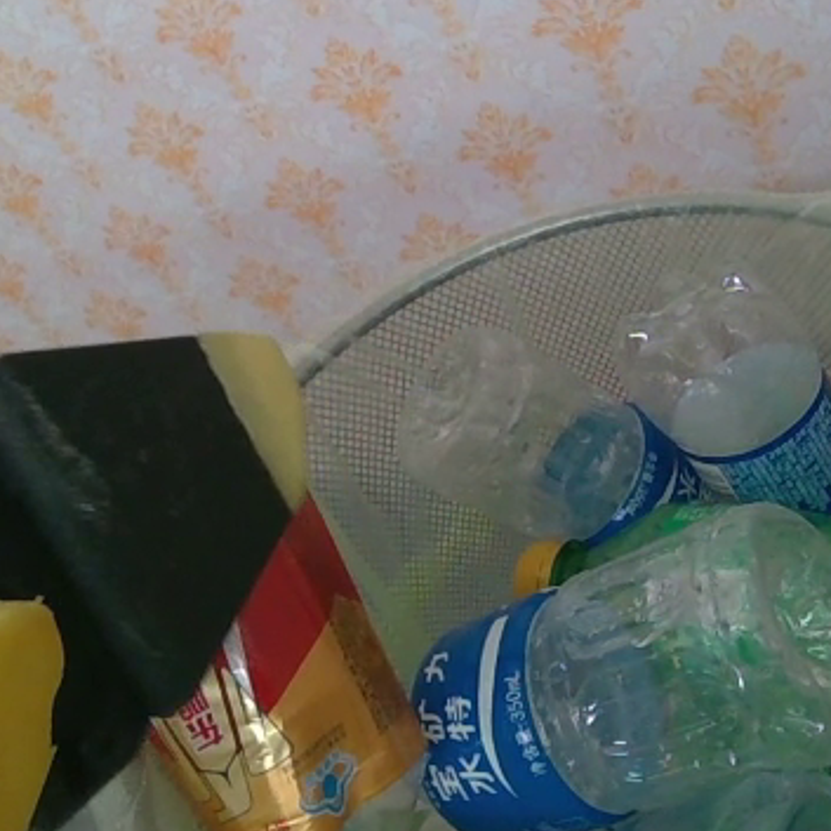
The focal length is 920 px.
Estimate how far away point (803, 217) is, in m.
0.296
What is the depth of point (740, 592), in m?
0.203
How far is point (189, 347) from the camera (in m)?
0.151
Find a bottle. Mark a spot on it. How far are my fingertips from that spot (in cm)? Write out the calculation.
Where the fingertips would meet: pixel (526, 649), depth ≈ 9.3 cm
Bottle: pixel (693, 662), depth ≈ 20.7 cm
Ahead = object depth - fingertip depth = 20.7 - 9.3 = 11.4 cm
Right of the fingertips ≈ 3.8 cm
Down from the fingertips ≈ 4.6 cm
Total distance = sqrt(ahead^2 + right^2 + down^2) = sqrt(11.4^2 + 3.8^2 + 4.6^2) = 12.9 cm
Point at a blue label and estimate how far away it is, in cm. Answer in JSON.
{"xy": [495, 782], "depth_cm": 23.1}
